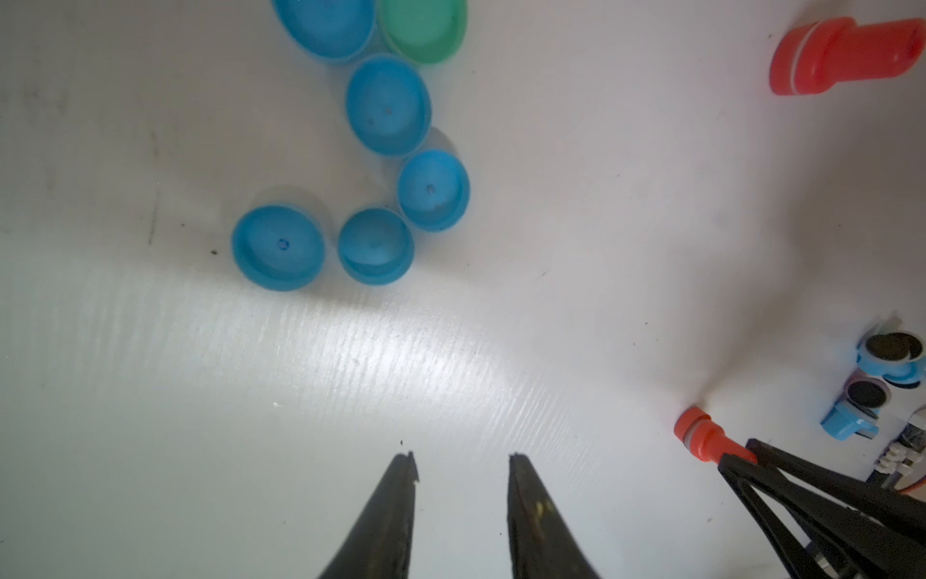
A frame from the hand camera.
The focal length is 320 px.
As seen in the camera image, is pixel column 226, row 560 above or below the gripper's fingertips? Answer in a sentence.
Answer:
Pixel column 226, row 560 appears below the gripper's fingertips in the camera image.
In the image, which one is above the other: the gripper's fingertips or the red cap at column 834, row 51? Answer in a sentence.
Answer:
In the image, the red cap at column 834, row 51 is above the gripper's fingertips.
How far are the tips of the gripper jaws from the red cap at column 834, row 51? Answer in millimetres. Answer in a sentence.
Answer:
The gap is 211 millimetres.
